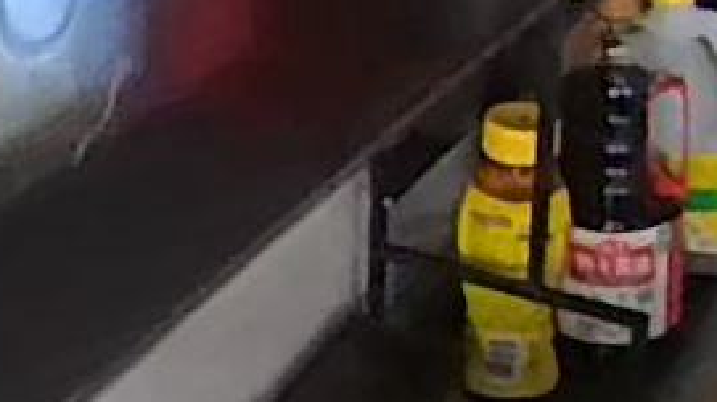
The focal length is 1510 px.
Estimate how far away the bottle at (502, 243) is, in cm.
107.7
